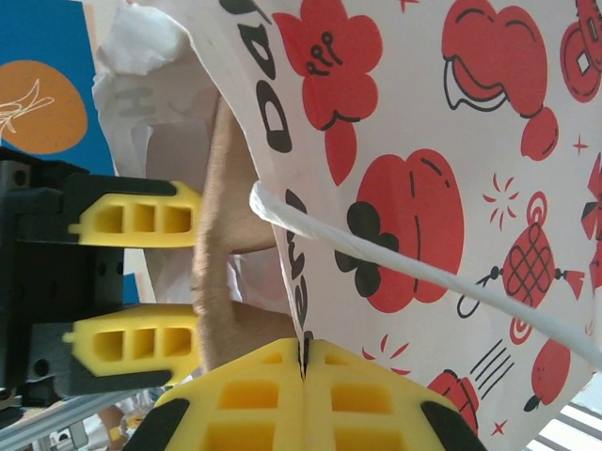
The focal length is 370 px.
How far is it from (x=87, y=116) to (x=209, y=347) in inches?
29.40

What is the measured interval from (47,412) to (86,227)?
826 mm

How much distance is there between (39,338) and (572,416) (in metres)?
0.36

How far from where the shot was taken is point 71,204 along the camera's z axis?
5.21 inches

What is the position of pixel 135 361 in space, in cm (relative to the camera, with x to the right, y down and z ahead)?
(-5.8, 4.9, 13.1)

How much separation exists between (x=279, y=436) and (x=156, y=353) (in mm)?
94

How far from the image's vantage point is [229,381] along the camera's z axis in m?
0.07

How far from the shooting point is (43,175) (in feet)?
0.49

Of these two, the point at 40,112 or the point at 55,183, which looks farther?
the point at 40,112

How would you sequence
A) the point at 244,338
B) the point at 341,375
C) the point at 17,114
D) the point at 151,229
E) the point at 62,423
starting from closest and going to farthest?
the point at 341,375 → the point at 244,338 → the point at 151,229 → the point at 17,114 → the point at 62,423

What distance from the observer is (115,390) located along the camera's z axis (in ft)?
0.42

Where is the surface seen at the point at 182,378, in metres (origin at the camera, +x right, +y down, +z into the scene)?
(-0.043, 0.057, 0.136)

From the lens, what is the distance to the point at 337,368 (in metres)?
0.07

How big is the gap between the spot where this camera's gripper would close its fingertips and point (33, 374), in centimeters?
10.3

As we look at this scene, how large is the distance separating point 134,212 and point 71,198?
2.2 centimetres

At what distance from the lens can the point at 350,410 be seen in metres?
0.07

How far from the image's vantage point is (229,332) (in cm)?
12.1

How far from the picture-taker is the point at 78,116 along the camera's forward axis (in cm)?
70.0

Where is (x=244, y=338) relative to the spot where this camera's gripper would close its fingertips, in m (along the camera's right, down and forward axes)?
(-0.020, 0.004, 0.029)

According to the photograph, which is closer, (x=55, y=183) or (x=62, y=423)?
(x=55, y=183)

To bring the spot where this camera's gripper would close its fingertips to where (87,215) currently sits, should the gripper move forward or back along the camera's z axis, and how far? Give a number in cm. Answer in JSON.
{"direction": "forward", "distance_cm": 3.9}

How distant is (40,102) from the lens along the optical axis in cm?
66.0

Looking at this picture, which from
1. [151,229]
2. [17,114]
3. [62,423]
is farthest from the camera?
[62,423]

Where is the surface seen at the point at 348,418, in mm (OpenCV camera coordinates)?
(8, 31, 59)

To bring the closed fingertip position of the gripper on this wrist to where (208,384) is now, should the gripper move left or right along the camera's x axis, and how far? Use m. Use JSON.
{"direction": "left", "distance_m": 0.018}
